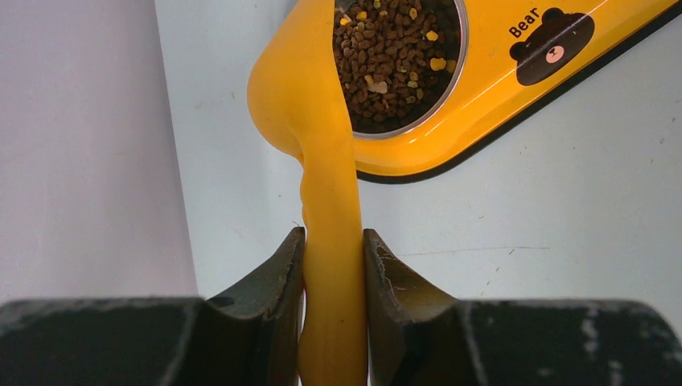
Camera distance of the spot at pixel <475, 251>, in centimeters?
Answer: 30.2 centimeters
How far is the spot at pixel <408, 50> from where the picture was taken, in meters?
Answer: 0.281 meters
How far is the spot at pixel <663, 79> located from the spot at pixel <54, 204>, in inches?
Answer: 20.6 inches
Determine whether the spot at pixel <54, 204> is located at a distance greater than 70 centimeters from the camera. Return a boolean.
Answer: False
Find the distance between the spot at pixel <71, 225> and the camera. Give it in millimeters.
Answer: 349 millimeters
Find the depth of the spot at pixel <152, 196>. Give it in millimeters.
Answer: 431 millimeters
